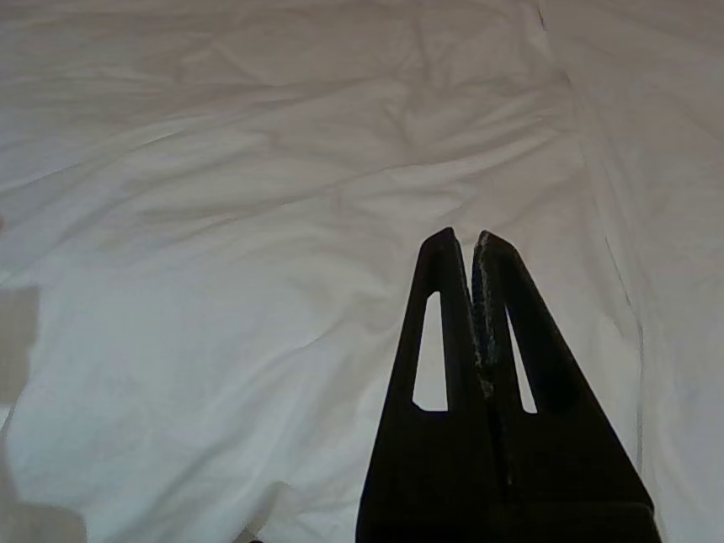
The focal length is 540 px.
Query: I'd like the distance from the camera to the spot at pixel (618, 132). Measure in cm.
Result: 45.2
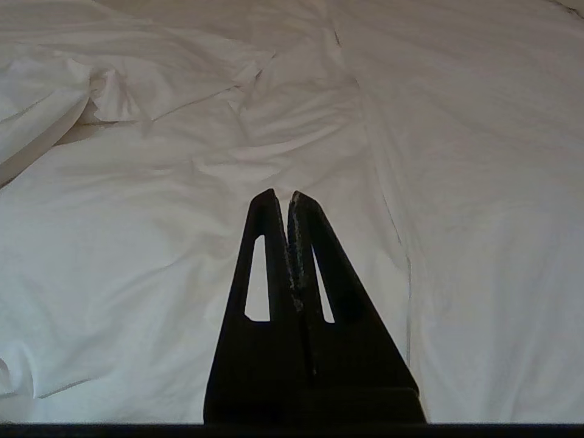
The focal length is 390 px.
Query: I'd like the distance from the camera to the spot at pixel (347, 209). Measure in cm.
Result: 40.0
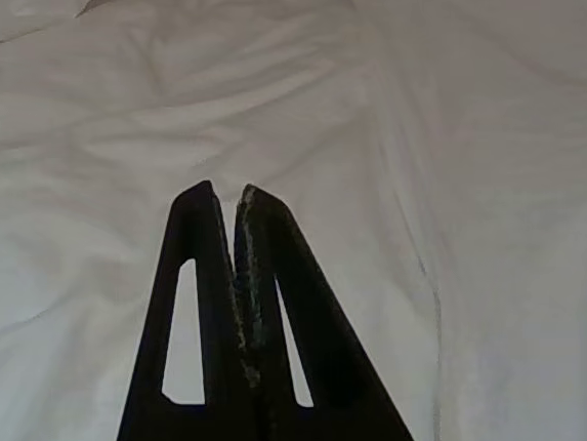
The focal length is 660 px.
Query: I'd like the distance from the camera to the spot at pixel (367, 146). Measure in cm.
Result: 44.4
